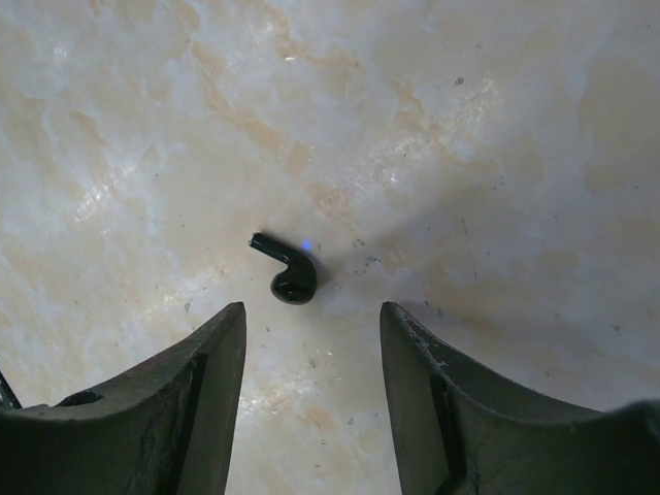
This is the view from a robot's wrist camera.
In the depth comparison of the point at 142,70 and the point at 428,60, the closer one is the point at 428,60.
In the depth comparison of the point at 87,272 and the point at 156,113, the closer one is the point at 156,113.
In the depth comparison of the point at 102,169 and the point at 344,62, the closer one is the point at 344,62.
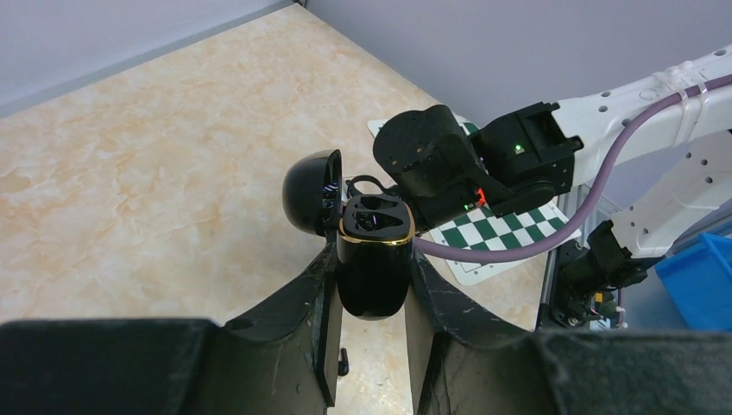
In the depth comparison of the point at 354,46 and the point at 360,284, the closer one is the point at 360,284.
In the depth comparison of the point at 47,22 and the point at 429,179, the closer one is the point at 429,179.
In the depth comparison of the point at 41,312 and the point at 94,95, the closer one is the point at 41,312.
